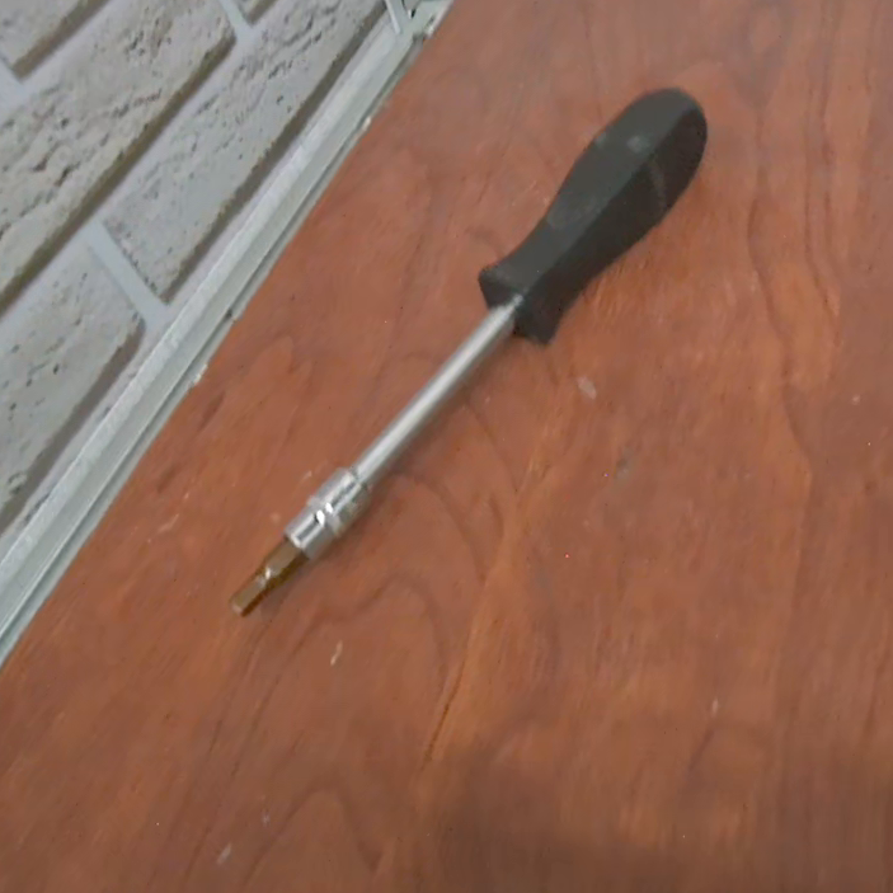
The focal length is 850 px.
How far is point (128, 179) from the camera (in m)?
0.31
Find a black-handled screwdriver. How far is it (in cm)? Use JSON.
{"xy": [626, 179], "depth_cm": 24.1}
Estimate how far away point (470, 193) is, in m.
0.31
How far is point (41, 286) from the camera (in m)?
0.29
